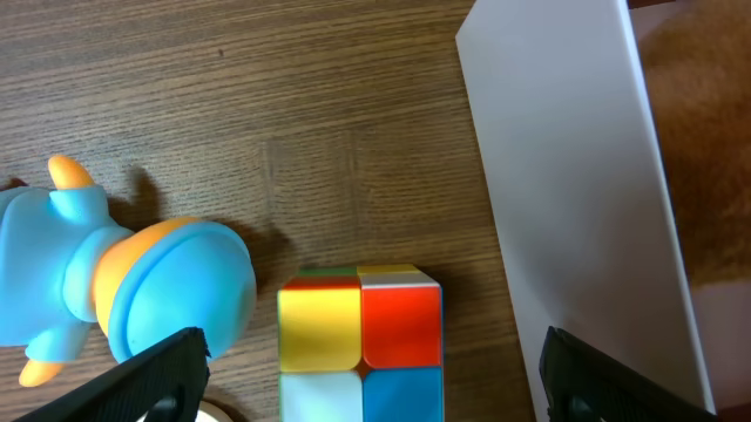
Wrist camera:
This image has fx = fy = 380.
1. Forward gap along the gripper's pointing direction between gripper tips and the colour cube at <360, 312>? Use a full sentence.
The approach depth from the fingertips to the colour cube at <360, 312> is about 0.8 in.
